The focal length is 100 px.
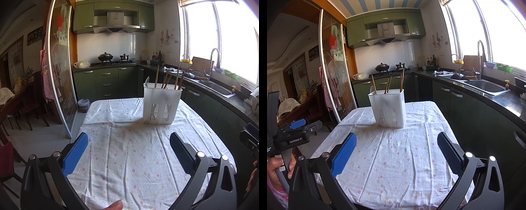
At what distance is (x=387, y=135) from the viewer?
15.47 inches

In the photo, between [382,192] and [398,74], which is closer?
[382,192]

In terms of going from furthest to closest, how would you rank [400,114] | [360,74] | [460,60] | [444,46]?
[360,74] → [444,46] → [460,60] → [400,114]

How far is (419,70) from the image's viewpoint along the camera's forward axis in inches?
81.66

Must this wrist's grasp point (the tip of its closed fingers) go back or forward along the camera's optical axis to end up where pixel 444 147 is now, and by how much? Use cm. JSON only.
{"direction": "back", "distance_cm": 4.0}

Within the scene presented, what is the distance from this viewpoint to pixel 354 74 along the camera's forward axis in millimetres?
2117

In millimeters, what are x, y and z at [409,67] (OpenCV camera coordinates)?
(343, -996, 2386)

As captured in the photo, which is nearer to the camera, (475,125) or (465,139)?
(475,125)

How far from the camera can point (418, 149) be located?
0.304m

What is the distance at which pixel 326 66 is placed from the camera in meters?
1.041

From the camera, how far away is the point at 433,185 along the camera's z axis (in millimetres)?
174

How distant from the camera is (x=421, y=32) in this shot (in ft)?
5.705

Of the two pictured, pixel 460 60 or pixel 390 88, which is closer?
pixel 460 60

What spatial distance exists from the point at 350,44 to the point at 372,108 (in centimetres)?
209.8

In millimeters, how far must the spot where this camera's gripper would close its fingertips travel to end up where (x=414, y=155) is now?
199

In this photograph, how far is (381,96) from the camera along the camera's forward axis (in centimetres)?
38.3

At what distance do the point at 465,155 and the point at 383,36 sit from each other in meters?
2.225

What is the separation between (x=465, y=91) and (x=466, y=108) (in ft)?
0.404

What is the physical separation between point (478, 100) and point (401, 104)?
48.2 cm

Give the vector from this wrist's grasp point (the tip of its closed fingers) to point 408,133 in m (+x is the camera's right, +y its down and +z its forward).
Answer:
(0.049, 0.071, 0.261)

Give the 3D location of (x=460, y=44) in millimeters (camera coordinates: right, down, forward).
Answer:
(1055, -1010, 1125)

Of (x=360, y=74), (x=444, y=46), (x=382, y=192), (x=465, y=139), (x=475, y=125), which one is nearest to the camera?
(x=382, y=192)

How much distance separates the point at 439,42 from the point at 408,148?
196.8 cm

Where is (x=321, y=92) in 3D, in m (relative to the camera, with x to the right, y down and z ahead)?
(-1.318, -0.262, 1.420)

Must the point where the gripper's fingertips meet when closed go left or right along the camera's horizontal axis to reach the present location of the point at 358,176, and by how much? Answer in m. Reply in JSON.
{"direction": "left", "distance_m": 0.110}

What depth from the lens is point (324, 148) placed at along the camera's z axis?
0.338 m

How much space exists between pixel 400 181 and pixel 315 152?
15.42 inches
